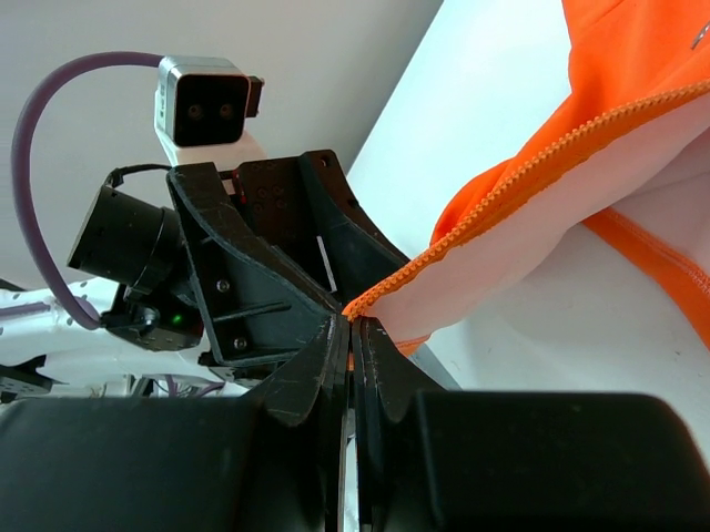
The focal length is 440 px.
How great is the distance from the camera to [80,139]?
2.064 ft

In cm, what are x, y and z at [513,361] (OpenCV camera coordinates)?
(12.4, 7.4, 33.2)

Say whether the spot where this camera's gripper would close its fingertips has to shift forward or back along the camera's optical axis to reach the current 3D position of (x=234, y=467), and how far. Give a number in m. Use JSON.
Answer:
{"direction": "back", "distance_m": 0.116}

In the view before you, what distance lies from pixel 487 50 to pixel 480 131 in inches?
4.25

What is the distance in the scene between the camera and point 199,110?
8.88 inches

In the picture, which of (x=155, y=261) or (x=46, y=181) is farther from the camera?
(x=46, y=181)

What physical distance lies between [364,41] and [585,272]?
1.721 feet

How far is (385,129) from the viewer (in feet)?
2.046

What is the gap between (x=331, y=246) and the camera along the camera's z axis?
0.229m

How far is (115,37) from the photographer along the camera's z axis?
56.8 centimetres

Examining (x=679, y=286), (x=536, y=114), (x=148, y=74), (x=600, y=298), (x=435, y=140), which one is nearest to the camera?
(x=679, y=286)

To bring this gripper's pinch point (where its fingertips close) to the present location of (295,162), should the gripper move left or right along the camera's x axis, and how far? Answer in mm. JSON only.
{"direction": "left", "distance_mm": 31}

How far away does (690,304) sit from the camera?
0.236m

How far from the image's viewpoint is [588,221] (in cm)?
30.9

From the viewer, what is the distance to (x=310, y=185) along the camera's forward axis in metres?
0.238

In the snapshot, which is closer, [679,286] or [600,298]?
[679,286]

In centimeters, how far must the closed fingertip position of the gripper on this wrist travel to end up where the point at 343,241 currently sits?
8.0

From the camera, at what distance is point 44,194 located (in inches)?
25.78

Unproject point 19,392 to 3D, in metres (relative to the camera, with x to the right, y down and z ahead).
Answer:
(-0.343, 0.133, 0.447)

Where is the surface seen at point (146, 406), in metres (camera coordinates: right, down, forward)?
(-0.016, 0.011, 0.033)

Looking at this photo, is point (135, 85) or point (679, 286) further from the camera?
point (135, 85)

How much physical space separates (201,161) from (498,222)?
0.154m

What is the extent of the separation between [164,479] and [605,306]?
31.6cm

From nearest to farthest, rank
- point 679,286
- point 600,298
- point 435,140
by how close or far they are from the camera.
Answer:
1. point 679,286
2. point 600,298
3. point 435,140

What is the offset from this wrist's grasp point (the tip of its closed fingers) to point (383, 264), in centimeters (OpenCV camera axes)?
(1.5, -2.1, 5.6)

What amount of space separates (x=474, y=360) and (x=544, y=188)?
22.7cm

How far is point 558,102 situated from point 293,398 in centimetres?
38.9
